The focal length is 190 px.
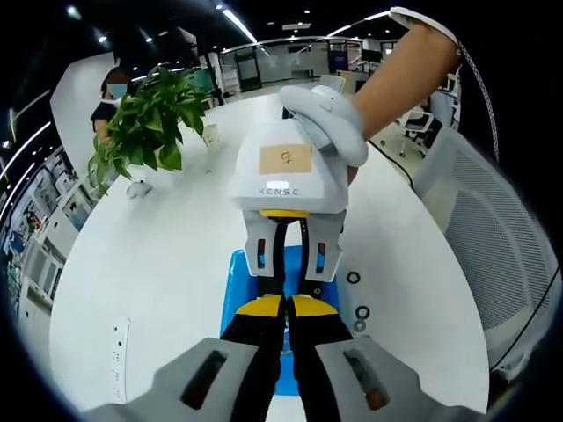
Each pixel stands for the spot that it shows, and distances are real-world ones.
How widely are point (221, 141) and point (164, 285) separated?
56.9 cm

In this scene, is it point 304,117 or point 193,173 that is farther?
point 193,173

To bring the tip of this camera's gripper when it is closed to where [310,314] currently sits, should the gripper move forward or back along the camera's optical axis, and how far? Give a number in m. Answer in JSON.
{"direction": "back", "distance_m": 0.033}

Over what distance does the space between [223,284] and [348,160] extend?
0.791 ft

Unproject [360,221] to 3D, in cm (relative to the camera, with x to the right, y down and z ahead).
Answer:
(12.7, 1.6, 29.5)

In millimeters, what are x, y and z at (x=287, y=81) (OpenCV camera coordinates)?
(76, -4433, 5143)

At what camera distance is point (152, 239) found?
0.33 m

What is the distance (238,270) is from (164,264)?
18.3 centimetres

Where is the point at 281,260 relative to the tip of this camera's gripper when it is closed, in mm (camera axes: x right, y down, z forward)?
(-6, -14, 51)

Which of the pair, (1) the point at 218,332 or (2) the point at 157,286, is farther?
(2) the point at 157,286

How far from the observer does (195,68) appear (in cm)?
366.1

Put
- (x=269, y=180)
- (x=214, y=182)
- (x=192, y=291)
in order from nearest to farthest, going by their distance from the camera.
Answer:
1. (x=269, y=180)
2. (x=192, y=291)
3. (x=214, y=182)

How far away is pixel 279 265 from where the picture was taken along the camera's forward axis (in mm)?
162

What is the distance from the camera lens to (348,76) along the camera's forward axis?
3594 millimetres

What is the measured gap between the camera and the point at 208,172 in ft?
1.60

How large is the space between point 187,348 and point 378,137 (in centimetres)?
258.0

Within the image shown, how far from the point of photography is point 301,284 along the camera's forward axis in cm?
15.3

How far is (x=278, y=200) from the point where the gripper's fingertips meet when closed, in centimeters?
6.9

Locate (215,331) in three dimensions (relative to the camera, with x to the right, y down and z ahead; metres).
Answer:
(-0.092, 0.158, 0.199)

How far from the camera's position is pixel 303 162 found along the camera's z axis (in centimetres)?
8.9

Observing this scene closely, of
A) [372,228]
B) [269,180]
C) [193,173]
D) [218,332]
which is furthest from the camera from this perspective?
[193,173]

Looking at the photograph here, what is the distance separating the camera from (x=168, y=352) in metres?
0.17

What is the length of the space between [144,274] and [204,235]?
0.15 meters

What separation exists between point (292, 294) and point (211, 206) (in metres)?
0.26

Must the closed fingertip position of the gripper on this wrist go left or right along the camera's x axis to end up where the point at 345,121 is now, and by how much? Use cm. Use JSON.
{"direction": "right", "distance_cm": 2.8}

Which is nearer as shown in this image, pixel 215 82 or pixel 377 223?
pixel 377 223

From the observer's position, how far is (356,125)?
87 millimetres
